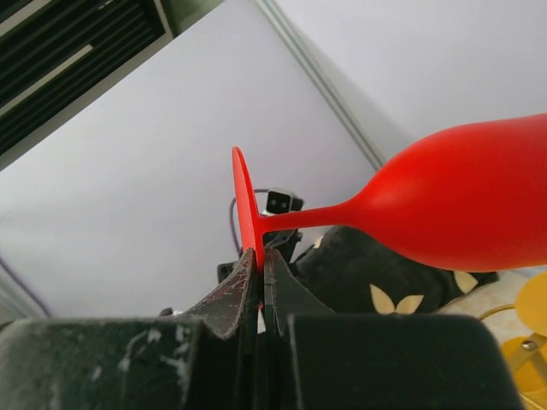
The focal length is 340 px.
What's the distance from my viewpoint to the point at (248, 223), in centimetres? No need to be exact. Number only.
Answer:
15
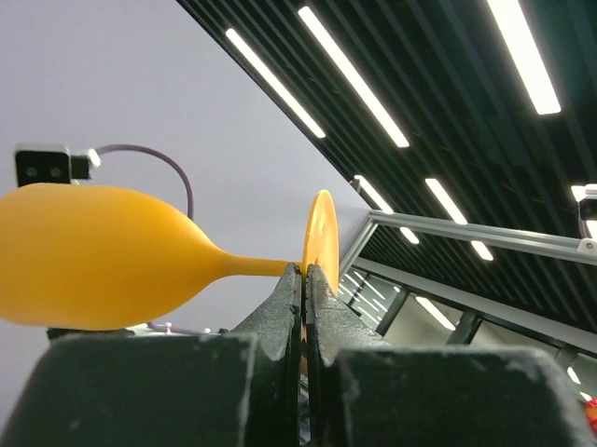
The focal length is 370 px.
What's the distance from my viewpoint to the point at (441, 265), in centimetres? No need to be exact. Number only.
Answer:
446
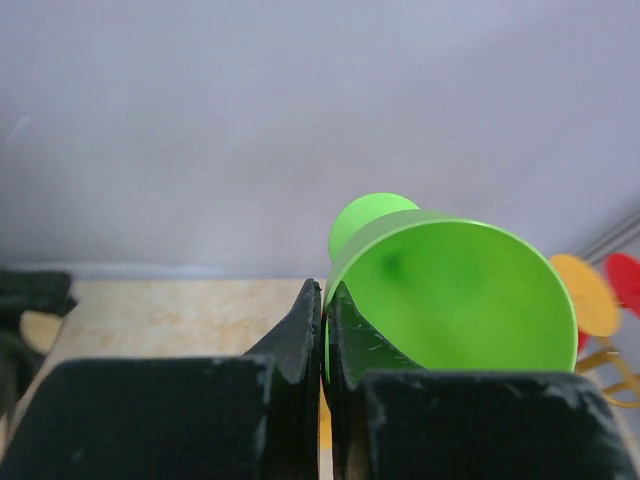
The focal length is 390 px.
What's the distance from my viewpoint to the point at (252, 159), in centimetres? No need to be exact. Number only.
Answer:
46
